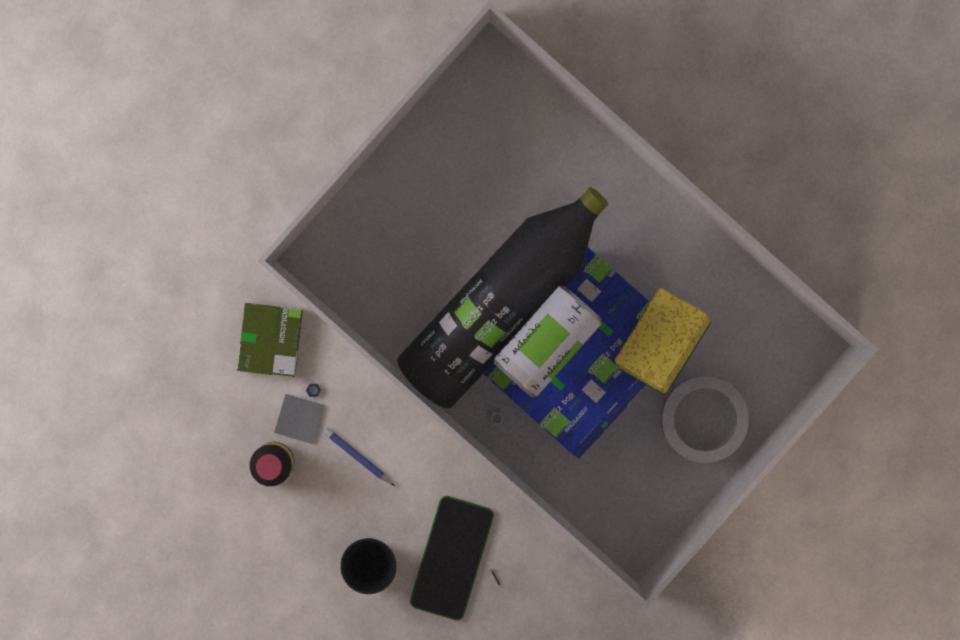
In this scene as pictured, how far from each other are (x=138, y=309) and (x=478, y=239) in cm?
42.1

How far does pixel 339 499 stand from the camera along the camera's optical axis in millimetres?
4103

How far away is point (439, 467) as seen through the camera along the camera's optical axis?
410.3 centimetres

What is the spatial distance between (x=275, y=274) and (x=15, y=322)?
1.313 ft

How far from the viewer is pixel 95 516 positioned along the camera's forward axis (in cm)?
410.4

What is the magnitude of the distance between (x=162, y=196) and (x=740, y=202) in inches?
27.61

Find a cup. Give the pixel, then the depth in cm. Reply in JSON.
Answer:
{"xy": [368, 566], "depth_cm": 410.1}

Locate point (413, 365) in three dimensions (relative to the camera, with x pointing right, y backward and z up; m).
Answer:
(-0.078, -3.978, -0.054)

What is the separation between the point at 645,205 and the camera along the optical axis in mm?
4094

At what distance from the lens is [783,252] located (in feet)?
13.45

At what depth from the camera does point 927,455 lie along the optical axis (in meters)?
4.10

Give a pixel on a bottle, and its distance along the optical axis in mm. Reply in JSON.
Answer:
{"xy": [500, 300], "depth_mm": 3933}

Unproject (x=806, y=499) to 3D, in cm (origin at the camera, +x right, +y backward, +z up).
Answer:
(39.7, -410.4, -21.8)

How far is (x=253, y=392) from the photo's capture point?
4.10 meters

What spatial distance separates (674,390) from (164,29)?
756 millimetres

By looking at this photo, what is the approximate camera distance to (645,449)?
410.0 cm
